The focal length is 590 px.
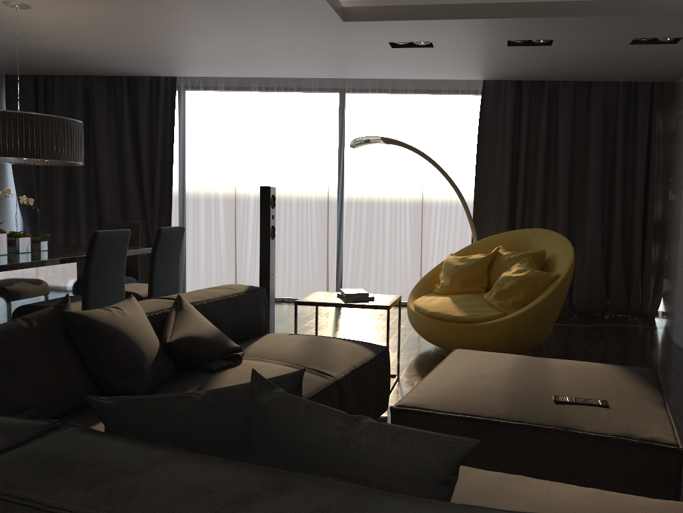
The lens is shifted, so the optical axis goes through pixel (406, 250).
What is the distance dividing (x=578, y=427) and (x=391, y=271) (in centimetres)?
484

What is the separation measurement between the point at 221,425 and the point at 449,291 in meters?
3.75

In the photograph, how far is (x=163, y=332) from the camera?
2494 mm

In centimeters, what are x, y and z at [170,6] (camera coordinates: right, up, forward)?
(-163, 169, 406)

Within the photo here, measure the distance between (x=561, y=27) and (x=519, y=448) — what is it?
10.8 ft

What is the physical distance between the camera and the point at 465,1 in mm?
4283

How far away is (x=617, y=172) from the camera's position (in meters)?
6.23

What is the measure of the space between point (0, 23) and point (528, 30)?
4.08 metres

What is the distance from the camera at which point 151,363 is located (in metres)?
2.25

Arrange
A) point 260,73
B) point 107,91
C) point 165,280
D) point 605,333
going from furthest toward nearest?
point 107,91 → point 260,73 → point 605,333 → point 165,280

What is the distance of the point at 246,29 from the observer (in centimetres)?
455

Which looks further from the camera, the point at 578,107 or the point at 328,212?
the point at 328,212

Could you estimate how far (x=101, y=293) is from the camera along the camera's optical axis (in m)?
3.72

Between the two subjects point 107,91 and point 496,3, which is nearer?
point 496,3

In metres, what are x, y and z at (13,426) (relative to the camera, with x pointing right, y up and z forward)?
(-0.82, -0.37, 1.23)

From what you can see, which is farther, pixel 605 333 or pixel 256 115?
pixel 256 115

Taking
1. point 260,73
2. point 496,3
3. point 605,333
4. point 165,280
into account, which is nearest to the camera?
point 496,3

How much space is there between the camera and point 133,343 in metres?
2.22

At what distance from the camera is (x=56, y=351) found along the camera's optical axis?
6.55 feet

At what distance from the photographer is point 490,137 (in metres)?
6.34

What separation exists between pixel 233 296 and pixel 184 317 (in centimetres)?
62

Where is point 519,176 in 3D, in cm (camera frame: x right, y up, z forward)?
(122, 79, 631)

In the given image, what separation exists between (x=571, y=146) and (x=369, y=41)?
2589 mm
